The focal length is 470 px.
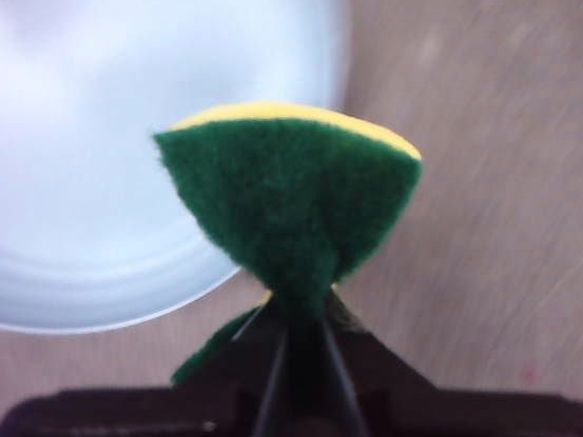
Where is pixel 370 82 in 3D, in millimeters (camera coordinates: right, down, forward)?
(63, -108, 373)

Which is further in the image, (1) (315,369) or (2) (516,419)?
(1) (315,369)

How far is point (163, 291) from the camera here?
251 mm

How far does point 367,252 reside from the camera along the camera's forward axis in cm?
11.7

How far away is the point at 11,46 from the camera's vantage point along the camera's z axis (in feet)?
1.022

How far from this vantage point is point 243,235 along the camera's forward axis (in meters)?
0.111

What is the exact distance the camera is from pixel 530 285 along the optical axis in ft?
1.125

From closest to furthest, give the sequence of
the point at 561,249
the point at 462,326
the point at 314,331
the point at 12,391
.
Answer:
the point at 314,331 → the point at 12,391 → the point at 462,326 → the point at 561,249

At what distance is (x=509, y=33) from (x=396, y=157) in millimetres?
376

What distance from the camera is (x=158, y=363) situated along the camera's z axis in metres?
0.283

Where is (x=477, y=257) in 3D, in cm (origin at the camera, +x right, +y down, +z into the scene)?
(13.4, 2.8, 34.2)

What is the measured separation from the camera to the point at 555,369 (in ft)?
1.072

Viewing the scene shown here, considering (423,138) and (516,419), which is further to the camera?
(423,138)

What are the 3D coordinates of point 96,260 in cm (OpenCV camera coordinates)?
(-11.3, 2.4, 28.0)

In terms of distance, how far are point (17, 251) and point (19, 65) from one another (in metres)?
0.123

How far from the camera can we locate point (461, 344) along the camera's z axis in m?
0.320

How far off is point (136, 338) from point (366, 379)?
230mm

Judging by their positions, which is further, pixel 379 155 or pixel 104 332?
pixel 104 332

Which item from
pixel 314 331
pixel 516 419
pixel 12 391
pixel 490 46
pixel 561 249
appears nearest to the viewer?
pixel 516 419

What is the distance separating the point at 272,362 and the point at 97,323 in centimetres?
16.9

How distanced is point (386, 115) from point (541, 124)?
5.37 inches

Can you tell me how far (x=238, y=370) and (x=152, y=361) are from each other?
8.52 inches

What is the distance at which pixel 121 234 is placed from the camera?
11.42 inches
